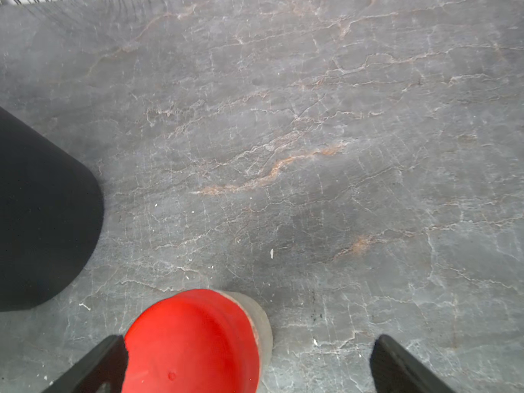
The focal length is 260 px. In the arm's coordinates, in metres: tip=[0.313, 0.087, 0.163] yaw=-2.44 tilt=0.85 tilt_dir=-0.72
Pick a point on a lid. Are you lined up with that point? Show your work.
Lid: at (188, 362)
Going straight down, the gripper lands at: (278, 326)
Error right in the image ≈ -0.033 m
Error up in the image ≈ -0.008 m
Image right, in the arm's axes = (cos(yaw), sin(yaw)) = (cos(-2.44), sin(-2.44)) = (-0.764, -0.645)
Image up, in the arm's axes = (-sin(yaw), cos(yaw)) = (0.645, -0.764)
Move = error right × image right + error up × image up = -0.033 × (-0.764, -0.645) + (-0.008) × (0.645, -0.764) = (0.020, 0.027) m
New position = tip + move = (0.313, 0.087) + (0.020, 0.027) = (0.333, 0.114) m
Distance to move = √(0.020² + 0.027²) = 0.034 m
Lined up (within 0.02 m)? 0.034 ≥ 0.02, so no
